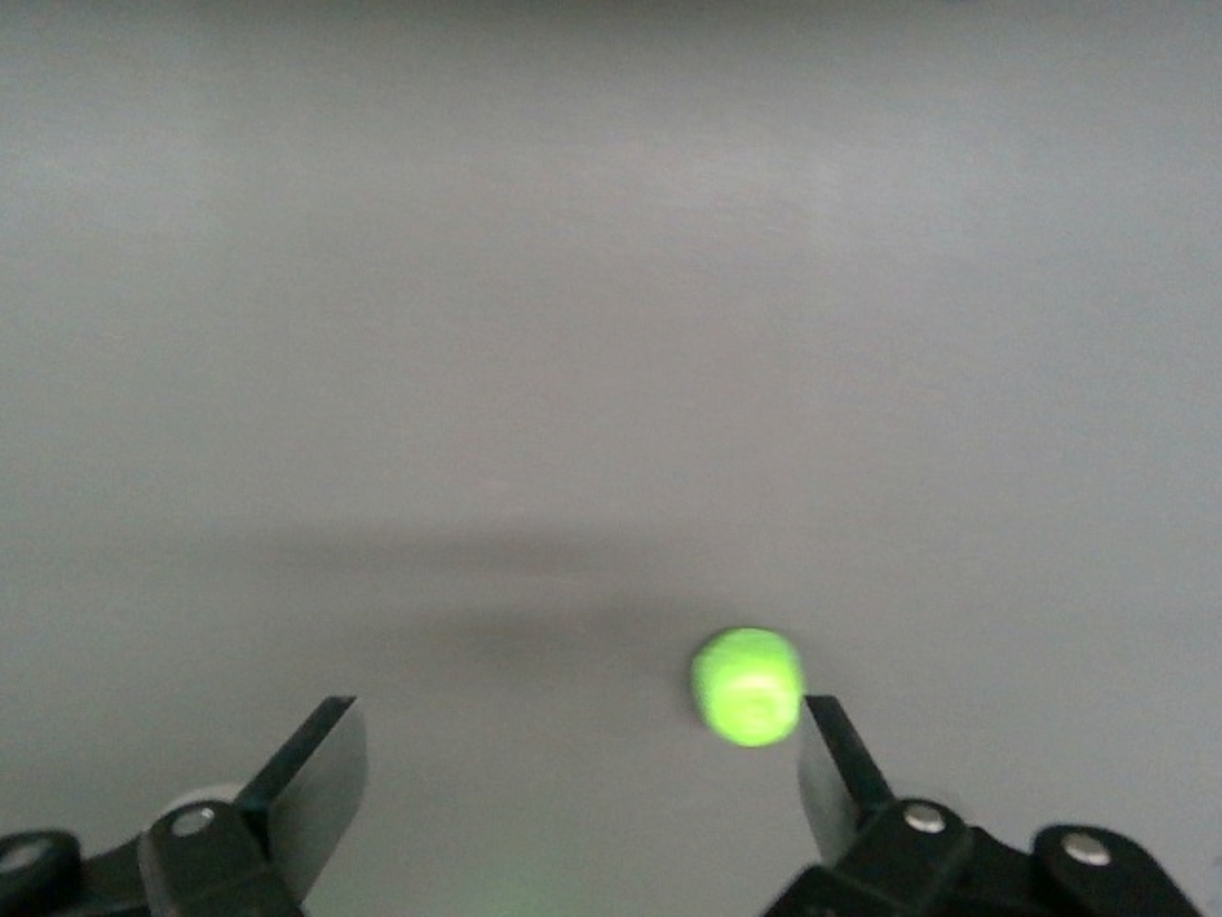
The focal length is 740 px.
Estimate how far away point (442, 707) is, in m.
0.569
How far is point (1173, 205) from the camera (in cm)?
49.5
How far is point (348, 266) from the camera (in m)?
0.509
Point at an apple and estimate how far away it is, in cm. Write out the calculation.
Location: (747, 686)
Endpoints: (747, 627), (747, 747)
Size in pixels = 747 − 627 = 120 px
Physical size ≈ 8.2 cm
Depth = focal length × physical size / size in pixels = 740 × 8.2 / 120 = 50.6 cm
